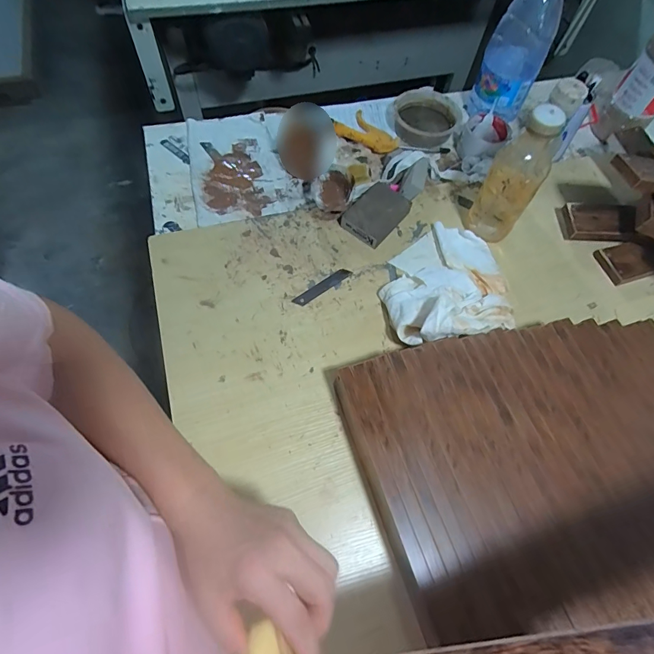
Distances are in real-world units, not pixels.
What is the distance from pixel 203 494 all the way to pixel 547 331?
1.455 feet

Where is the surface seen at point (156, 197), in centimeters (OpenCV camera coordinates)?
(-28.0, -21.2, 65.8)

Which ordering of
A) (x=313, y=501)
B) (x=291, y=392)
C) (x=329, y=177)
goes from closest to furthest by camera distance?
1. (x=313, y=501)
2. (x=291, y=392)
3. (x=329, y=177)

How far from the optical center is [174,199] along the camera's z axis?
25.92 inches

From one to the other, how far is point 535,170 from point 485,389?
11.54 inches

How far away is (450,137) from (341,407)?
0.558 metres

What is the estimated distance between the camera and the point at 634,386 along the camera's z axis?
485mm

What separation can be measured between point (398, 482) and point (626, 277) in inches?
19.51

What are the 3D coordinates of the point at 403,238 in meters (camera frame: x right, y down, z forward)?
(0.121, -0.141, 0.640)

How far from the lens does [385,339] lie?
0.557 meters

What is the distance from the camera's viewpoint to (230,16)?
2.994ft

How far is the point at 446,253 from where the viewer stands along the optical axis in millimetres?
613

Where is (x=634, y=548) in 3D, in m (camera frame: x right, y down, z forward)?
(0.308, 0.222, 0.403)

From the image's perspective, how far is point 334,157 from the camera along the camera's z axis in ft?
2.443

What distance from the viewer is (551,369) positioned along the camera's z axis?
48.9cm

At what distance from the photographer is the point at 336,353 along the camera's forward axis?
1.780 ft

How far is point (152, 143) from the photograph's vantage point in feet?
2.317

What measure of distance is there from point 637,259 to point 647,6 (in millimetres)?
1069

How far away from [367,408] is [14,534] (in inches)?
12.78

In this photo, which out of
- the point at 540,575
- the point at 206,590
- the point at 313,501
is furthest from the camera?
the point at 313,501

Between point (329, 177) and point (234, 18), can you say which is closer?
point (329, 177)

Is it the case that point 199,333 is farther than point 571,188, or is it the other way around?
point 571,188

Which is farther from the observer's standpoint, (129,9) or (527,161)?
(129,9)
